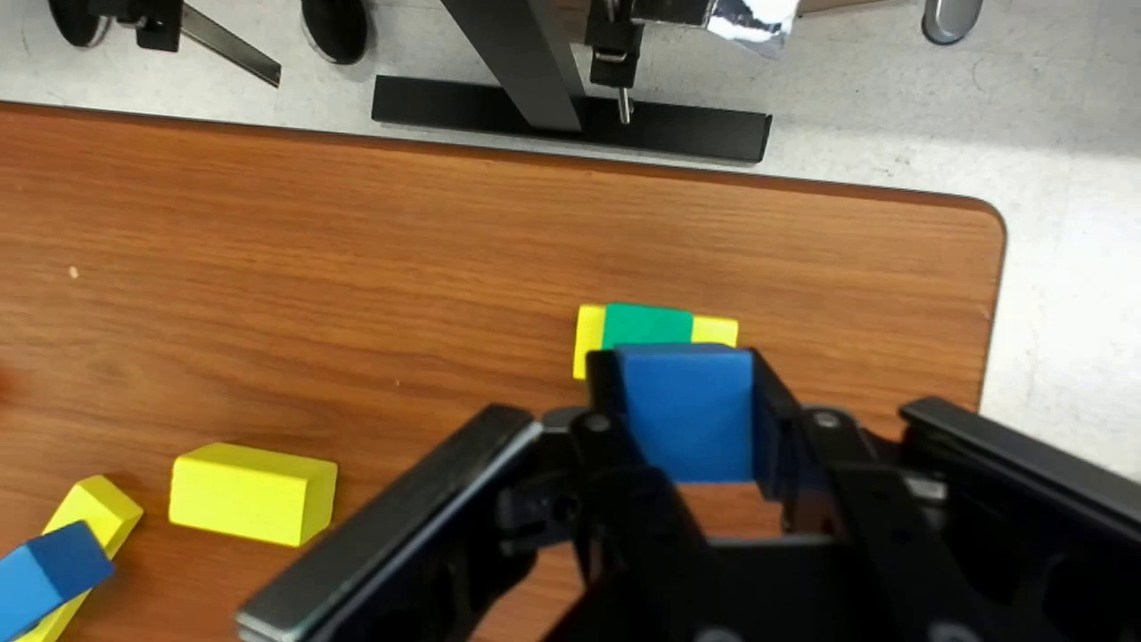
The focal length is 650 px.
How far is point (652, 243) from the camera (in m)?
0.273
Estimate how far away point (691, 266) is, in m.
0.272
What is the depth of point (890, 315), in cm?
26.5
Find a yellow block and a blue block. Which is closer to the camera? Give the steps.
Yellow block: at (251, 493), depth ≈ 27.1 cm
Blue block: at (687, 380), depth ≈ 14.8 cm
Compare the depths: 14.8 < 27.1
Answer: blue block
